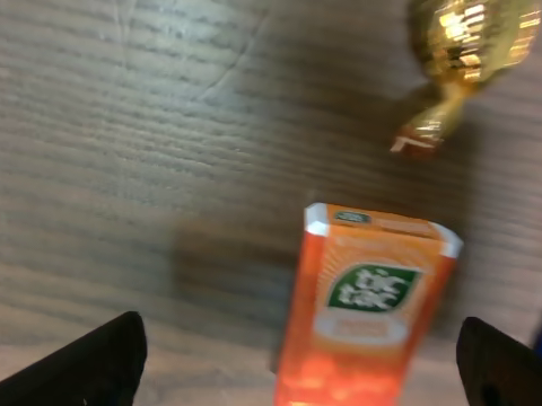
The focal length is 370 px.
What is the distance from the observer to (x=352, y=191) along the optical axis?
3.83 inches

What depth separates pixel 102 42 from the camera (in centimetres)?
8.8

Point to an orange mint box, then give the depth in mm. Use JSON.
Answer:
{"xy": [375, 299], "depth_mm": 87}

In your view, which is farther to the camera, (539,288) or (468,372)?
(539,288)

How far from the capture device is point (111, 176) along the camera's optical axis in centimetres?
9.9

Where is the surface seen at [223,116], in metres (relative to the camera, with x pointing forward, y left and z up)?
(0.093, 0.012, 0.022)

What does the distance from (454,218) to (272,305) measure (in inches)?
2.29

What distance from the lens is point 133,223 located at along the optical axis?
0.103 metres

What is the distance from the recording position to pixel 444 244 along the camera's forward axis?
0.082m

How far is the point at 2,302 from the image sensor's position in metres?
0.114

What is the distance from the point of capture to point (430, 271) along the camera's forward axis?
3.30 inches

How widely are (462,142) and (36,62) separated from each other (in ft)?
0.350

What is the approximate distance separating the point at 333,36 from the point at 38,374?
0.304 ft

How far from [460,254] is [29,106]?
0.397 feet

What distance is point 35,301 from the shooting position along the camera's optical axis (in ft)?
0.372

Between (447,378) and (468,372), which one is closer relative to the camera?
(468,372)

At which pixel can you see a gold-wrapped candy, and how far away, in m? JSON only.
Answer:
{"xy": [466, 33], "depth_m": 0.075}

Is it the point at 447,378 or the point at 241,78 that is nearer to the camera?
the point at 241,78

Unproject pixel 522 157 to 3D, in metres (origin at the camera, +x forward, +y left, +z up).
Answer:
(0.092, -0.066, 0.012)
